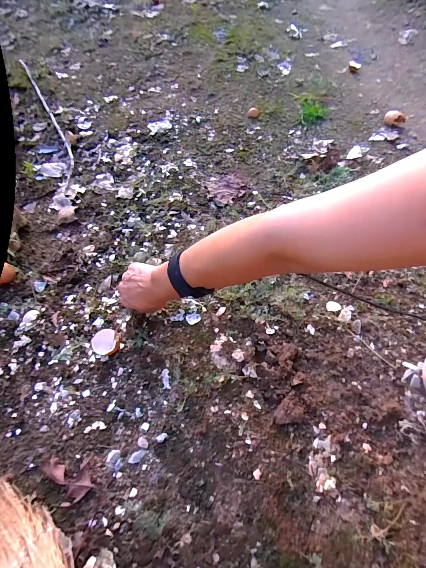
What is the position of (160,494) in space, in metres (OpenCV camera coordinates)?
(-0.074, 0.300, 0.416)

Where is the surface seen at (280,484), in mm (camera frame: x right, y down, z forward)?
(95, 283, 413)

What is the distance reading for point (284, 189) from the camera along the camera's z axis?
2.498ft

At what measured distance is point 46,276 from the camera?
2.089ft

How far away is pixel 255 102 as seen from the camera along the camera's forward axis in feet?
3.374

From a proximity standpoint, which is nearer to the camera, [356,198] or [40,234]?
[356,198]

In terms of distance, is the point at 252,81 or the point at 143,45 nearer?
the point at 252,81

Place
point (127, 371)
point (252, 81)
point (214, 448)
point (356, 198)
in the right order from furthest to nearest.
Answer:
point (252, 81) > point (127, 371) > point (214, 448) > point (356, 198)

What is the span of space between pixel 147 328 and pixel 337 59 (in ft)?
4.634

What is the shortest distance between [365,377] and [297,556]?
0.265m

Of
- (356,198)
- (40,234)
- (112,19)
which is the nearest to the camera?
(356,198)

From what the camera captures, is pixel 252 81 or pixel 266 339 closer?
pixel 266 339

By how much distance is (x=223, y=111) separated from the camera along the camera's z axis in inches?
39.62

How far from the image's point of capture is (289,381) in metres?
0.478

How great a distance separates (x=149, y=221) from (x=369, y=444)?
0.617 m

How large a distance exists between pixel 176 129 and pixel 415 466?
1.014 metres

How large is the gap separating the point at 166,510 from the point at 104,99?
1219mm

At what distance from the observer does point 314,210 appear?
24.6 centimetres

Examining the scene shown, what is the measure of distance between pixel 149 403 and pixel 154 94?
108.5 centimetres

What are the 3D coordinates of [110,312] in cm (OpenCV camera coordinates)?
(-20.3, 5.6, 58.0)

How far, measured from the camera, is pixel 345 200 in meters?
0.226

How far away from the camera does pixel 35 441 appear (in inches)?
18.18

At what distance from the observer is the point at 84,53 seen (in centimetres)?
127.3
